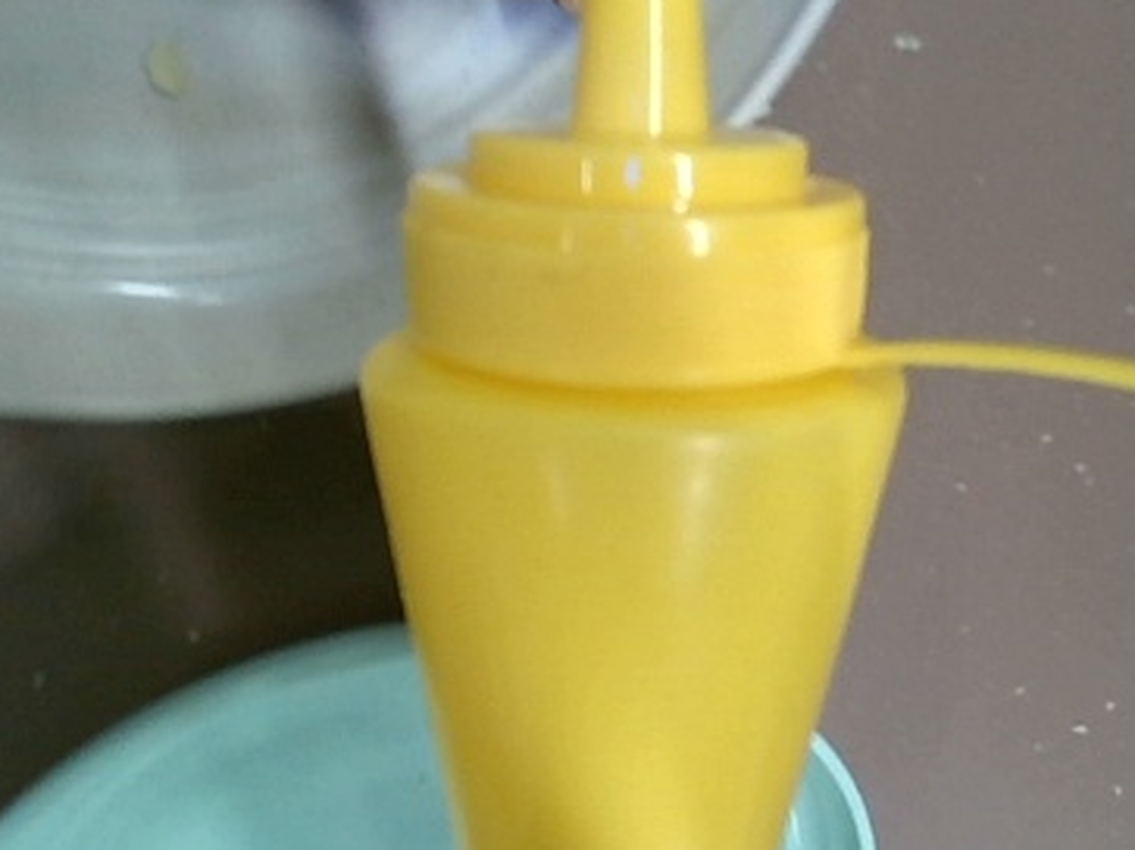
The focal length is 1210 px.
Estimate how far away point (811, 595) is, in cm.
11.0
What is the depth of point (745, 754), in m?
0.112
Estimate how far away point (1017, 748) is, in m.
0.318
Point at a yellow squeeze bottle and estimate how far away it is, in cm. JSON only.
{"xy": [630, 442], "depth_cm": 9.5}
